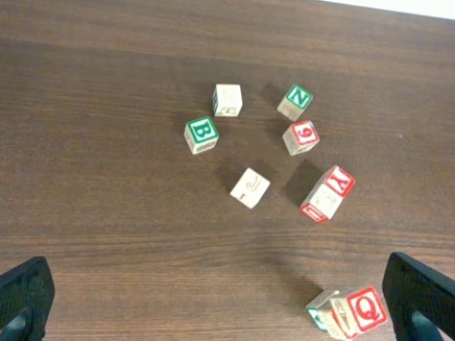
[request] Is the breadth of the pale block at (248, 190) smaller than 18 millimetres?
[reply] no
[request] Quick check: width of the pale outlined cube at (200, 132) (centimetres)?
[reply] My estimate is 3.9 centimetres.
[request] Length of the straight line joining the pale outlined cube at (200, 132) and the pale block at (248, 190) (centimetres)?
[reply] About 8.7 centimetres, straight-line.
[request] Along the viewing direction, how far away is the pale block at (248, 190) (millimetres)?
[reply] The depth is 378 millimetres.
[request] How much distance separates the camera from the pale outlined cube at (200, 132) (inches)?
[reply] Close to 15.6 inches.
